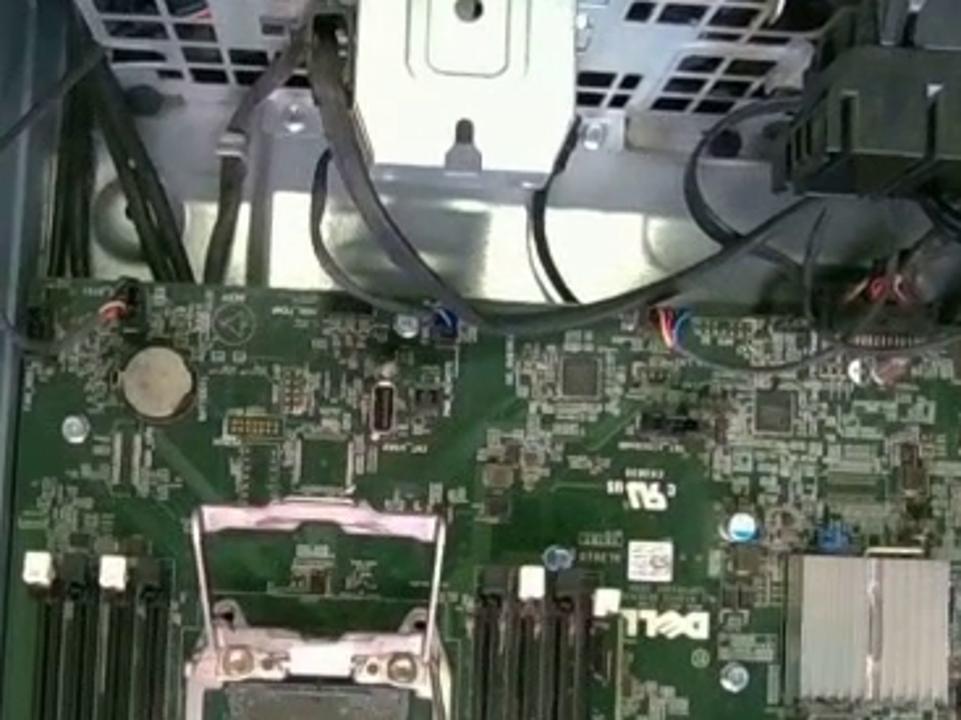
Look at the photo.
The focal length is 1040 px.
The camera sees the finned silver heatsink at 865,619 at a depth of 0.29 m.
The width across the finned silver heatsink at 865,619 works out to 0.05 m.
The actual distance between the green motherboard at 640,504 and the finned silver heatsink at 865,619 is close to 0.07 m.
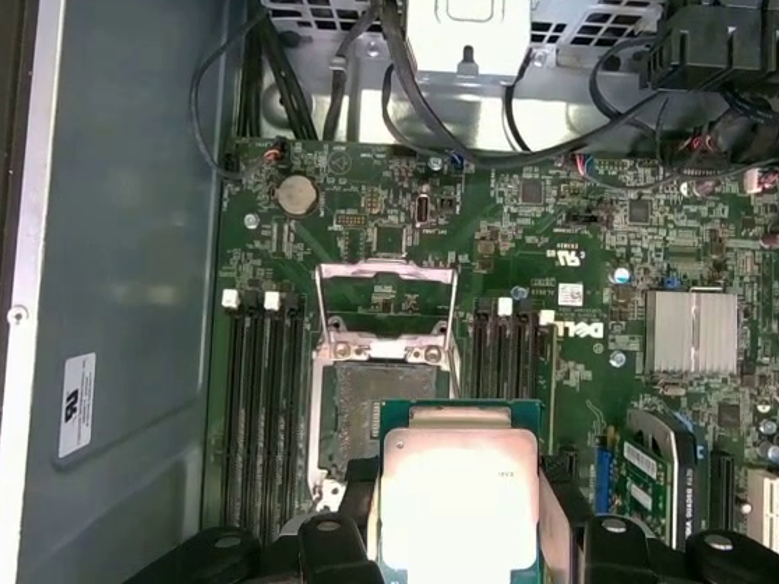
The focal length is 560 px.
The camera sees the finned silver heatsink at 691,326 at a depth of 0.28 m.
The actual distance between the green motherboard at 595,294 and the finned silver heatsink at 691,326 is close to 0.05 m.
